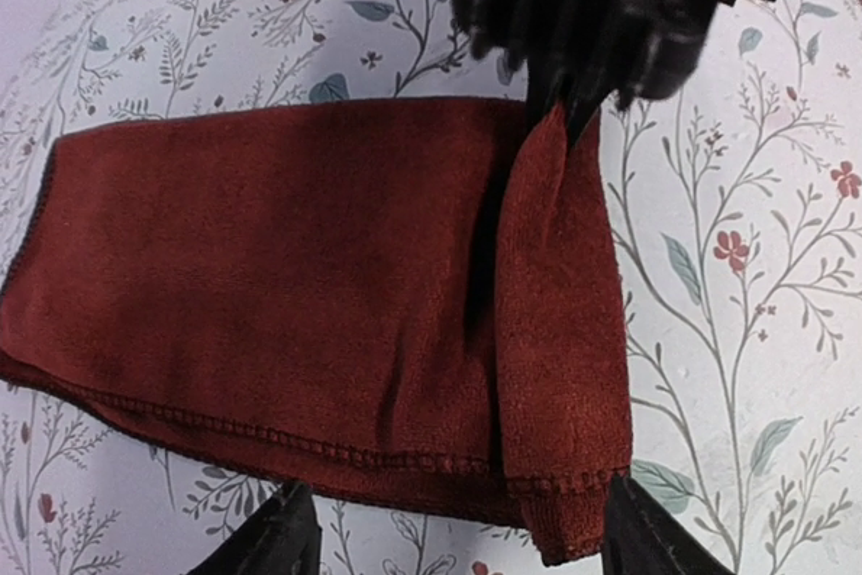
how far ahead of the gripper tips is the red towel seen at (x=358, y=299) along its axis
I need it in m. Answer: 0.080 metres
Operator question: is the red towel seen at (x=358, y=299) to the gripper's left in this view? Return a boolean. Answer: true
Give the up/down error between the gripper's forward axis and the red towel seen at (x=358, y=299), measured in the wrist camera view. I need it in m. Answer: up by 0.003 metres
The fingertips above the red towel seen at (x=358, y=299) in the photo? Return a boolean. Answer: false
